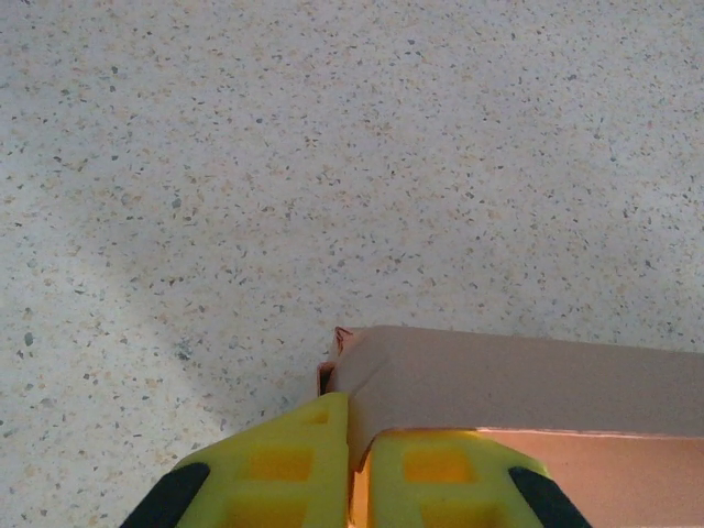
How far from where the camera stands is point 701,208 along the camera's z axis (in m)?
0.263

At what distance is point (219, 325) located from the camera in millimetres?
196

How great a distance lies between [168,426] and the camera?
0.180 m

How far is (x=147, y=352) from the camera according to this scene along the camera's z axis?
18.8cm

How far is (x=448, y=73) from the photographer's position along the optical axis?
0.261 meters

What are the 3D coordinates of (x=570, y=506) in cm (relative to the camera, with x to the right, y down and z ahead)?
(2.8, 3.1, 5.4)

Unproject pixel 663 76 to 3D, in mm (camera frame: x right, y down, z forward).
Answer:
(215, -129, 292)

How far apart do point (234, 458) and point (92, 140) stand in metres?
0.205

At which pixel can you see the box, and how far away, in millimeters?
[517,380], 97 millimeters

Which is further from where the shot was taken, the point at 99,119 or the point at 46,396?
the point at 99,119

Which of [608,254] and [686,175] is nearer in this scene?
[608,254]

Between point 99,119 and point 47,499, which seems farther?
point 99,119

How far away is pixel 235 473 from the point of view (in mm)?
62

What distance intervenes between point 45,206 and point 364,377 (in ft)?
0.607

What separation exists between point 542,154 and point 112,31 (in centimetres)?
25.3

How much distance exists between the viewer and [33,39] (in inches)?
8.73

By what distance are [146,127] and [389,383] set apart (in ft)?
0.643

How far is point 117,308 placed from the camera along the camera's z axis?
0.191m
